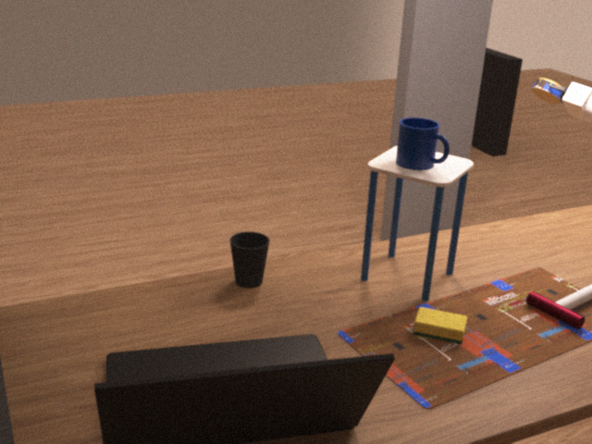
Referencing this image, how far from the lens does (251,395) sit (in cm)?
89.5

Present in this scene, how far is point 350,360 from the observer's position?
87.3 cm

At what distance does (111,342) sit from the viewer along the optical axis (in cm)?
123.1

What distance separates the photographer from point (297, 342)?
48.56 inches

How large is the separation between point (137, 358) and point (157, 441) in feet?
0.766

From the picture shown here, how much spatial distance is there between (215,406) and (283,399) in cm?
8.5

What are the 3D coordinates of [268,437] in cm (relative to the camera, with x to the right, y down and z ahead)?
(-3.8, 30.2, 102.4)

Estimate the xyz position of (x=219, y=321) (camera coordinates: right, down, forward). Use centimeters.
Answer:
(-13.6, 17.8, 130.5)

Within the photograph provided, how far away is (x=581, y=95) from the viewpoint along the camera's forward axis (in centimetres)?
186.4

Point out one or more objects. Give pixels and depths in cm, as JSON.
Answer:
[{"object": "can", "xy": [547, 91], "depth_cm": 193.0}, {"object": "laptop", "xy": [234, 392], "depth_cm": 87.9}, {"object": "cup", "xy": [248, 258], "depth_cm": 138.1}, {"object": "sponge", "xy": [440, 325], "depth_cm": 127.1}]

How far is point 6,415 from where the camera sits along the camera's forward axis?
2.447ft

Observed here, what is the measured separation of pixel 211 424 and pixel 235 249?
0.483m

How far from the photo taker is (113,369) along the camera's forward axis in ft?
3.753

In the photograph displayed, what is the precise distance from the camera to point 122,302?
135.1 cm

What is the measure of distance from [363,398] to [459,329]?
0.352 m

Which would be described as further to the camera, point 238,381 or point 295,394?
point 295,394
